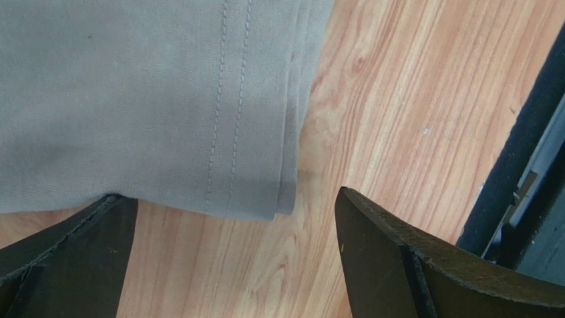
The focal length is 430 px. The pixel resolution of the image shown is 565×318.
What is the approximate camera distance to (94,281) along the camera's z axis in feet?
0.339

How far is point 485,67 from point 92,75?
13.6 cm

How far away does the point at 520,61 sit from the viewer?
0.548ft

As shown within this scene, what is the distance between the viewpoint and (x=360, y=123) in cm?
16.0

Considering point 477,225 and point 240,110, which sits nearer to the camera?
point 240,110

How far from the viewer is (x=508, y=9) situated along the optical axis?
15.5 centimetres

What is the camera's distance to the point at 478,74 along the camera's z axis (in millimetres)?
164

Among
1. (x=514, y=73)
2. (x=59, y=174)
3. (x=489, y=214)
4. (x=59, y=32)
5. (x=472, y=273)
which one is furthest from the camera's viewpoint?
(x=489, y=214)

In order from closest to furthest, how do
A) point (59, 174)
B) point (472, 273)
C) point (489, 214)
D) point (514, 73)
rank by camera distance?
point (472, 273), point (59, 174), point (514, 73), point (489, 214)

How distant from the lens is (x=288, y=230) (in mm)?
175

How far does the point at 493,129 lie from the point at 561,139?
47mm

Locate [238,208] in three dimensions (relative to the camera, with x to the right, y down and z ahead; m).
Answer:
(-0.017, 0.018, 0.163)

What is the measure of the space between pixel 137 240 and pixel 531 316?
5.25 inches

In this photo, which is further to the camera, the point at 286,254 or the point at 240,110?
the point at 286,254

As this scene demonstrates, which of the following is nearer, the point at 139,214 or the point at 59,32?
the point at 59,32

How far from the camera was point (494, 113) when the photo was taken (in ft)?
0.573

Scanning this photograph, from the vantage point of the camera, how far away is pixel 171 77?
13.2 cm

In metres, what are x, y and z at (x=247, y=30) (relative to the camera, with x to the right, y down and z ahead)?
(-0.011, -0.040, 0.132)

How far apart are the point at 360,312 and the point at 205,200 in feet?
0.215

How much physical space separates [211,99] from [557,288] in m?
0.101

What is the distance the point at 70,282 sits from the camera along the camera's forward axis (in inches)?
3.46

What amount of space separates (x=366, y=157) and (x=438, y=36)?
0.161 ft

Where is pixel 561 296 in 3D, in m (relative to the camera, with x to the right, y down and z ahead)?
(0.041, 0.020, 0.069)
